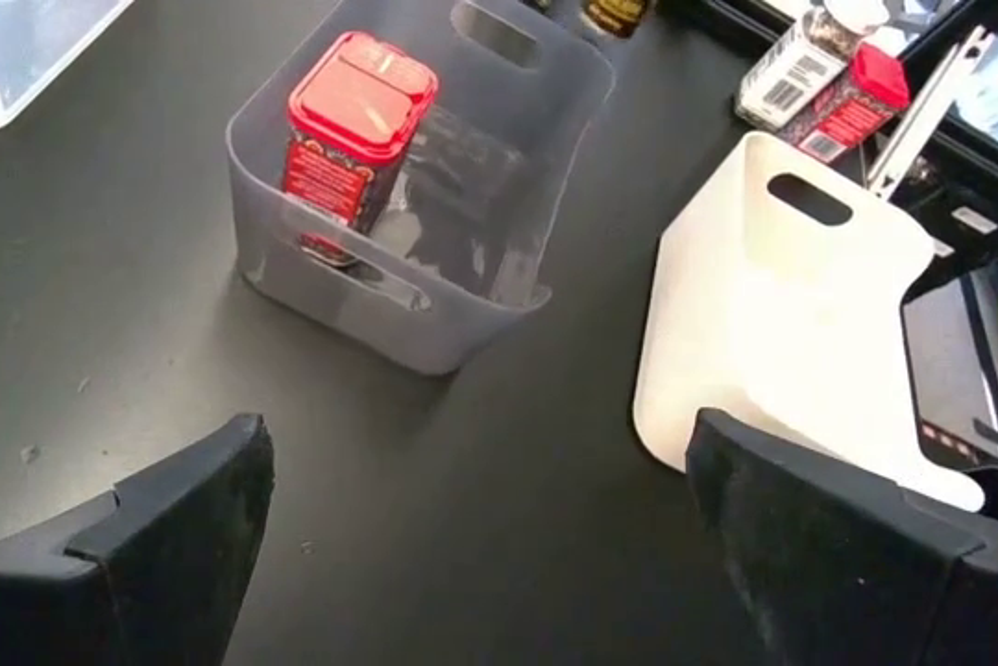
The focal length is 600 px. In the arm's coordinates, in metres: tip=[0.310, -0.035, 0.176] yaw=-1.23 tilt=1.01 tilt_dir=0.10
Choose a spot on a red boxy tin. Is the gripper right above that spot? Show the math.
Red boxy tin: at (359, 102)
Spot straight below the gripper: (309, 609)
Offset right in the image ≈ -0.020 m (as if seen from straight overhead; perspective puts the point's pixel right of the landing spot)
Offset up in the image ≈ 0.165 m
Image right, in the arm's axes = (cos(yaw), sin(yaw)) = (cos(-1.23), sin(-1.23)) = (0.334, -0.942)
Image up, in the arm's axes = (-sin(yaw), cos(yaw)) = (0.942, 0.334)
Move = offset right · image right + offset up · image up = -0.020 · (0.334, -0.942) + 0.165 · (0.942, 0.334) = (0.149, 0.074) m
Target = tip + move = (0.310, -0.035) + (0.149, 0.074) = (0.459, 0.039) m
Distance to move = √(0.149² + 0.074²) = 0.166 m
Lined up (within 0.02 m)? 0.166 ≥ 0.02, so no
